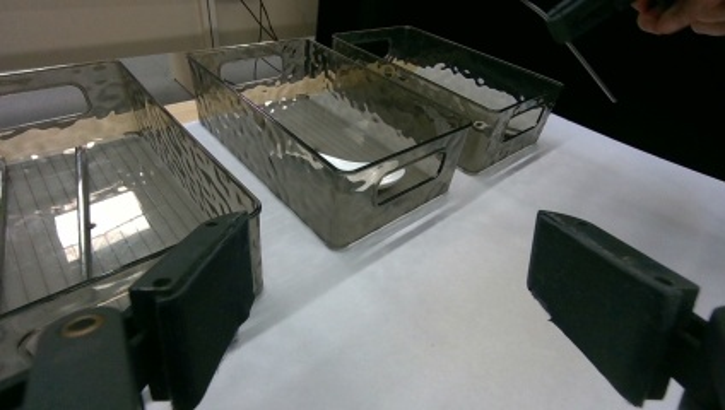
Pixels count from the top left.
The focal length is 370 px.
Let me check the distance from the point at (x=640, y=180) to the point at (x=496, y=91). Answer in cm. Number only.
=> 20.5
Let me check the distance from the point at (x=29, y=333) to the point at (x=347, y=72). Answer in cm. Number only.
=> 36.8
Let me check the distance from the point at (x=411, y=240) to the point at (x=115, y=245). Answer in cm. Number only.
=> 22.7
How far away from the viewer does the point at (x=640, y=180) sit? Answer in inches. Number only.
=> 17.3
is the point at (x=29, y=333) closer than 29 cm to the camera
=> Yes.
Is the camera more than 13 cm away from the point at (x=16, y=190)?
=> Yes.
